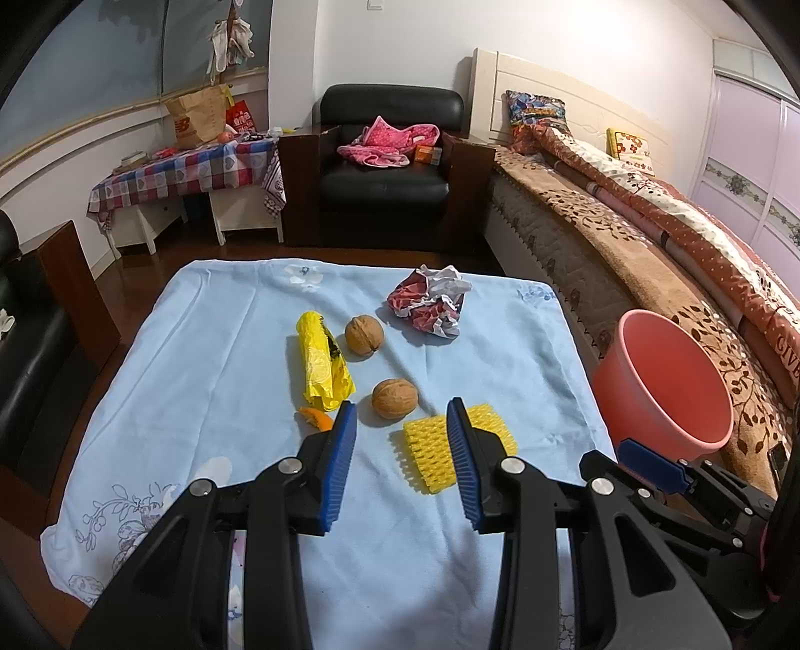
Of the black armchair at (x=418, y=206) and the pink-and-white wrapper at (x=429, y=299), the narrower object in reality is the pink-and-white wrapper.
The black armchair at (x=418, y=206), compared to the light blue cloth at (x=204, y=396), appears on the right side in the image.
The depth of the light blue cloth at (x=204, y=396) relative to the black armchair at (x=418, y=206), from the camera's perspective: closer.
